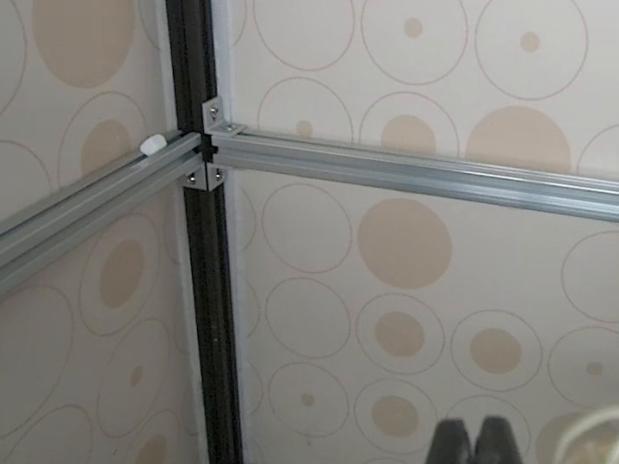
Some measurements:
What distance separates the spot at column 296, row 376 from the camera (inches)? 30.6 in.
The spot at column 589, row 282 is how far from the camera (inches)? 22.4 in.
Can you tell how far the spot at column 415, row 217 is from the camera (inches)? 24.2 in.
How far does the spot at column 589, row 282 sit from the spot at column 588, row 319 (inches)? 1.7 in.
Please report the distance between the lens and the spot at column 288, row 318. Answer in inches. 29.2 in.
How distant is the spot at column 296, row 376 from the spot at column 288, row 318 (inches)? 3.0 in.
